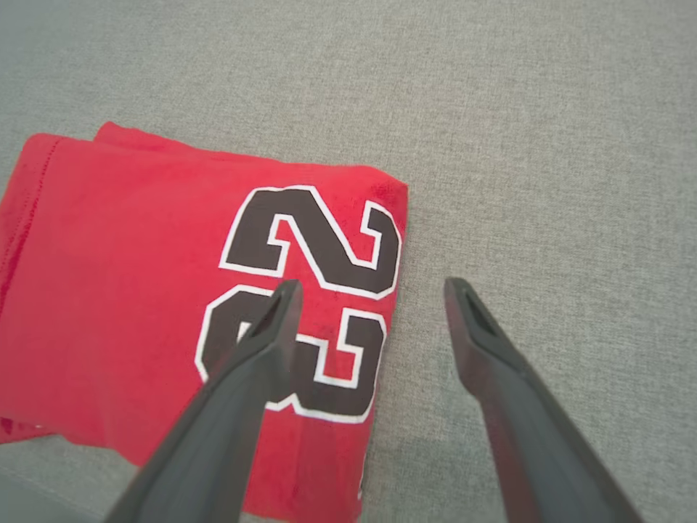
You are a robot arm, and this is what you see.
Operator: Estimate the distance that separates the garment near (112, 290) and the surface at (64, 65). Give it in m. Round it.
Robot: 0.24 m.
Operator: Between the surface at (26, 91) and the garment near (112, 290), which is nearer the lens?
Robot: The garment near (112, 290).
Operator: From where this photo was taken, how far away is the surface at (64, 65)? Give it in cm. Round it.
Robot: 28 cm.
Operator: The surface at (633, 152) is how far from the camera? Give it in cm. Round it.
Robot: 18 cm.
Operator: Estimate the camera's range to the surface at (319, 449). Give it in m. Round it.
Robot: 0.14 m.
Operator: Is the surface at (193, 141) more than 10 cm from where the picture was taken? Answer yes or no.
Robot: Yes.
